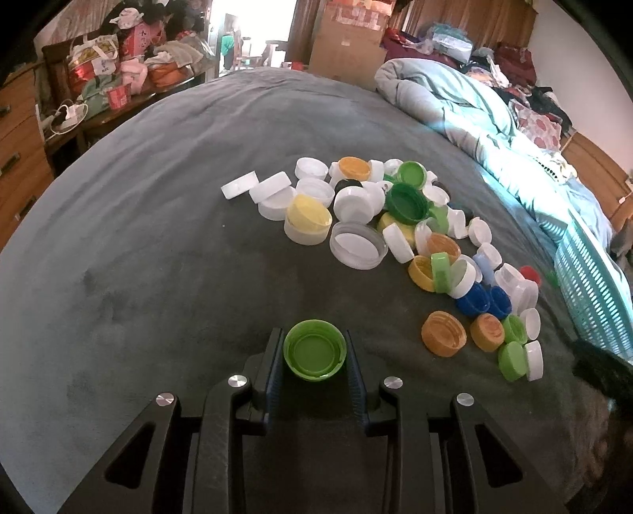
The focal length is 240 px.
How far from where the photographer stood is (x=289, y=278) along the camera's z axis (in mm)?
147

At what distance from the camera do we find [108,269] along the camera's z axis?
0.389ft

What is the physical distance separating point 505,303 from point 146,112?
1.892ft

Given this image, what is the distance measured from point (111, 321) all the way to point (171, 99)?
484 millimetres

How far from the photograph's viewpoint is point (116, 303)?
0.353ft

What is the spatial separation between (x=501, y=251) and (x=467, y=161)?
38.3 centimetres

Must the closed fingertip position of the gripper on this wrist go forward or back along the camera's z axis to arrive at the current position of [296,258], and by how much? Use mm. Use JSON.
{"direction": "forward", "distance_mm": 27}

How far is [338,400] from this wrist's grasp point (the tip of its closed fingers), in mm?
38

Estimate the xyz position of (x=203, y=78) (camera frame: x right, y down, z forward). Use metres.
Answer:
(-0.815, -1.453, 1.243)

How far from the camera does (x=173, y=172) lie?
0.193 meters

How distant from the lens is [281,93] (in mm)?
457

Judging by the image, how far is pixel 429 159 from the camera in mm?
375

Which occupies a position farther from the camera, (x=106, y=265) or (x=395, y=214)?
(x=395, y=214)

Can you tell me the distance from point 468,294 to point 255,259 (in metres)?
0.158

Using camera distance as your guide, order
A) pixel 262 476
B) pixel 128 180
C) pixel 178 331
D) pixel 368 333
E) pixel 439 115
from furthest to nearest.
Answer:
pixel 439 115
pixel 128 180
pixel 368 333
pixel 178 331
pixel 262 476

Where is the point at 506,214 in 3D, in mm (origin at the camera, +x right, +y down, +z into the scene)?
(359, -108, 338)

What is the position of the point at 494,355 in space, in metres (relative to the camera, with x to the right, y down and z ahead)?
(0.137, 0.062, 0.139)

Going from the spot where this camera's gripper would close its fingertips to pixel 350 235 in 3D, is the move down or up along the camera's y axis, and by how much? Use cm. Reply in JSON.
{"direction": "up", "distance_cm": 6.2}

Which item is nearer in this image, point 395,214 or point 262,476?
point 262,476

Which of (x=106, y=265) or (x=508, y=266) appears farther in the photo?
(x=508, y=266)

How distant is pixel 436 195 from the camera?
230 mm

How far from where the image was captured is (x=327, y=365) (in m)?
0.110

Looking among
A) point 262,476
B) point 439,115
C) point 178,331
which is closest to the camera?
point 262,476

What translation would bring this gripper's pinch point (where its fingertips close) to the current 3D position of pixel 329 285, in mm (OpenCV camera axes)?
(10, -27, 19)

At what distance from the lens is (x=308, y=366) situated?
111mm

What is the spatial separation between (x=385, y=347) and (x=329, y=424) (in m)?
0.055

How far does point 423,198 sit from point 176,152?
26.2 centimetres
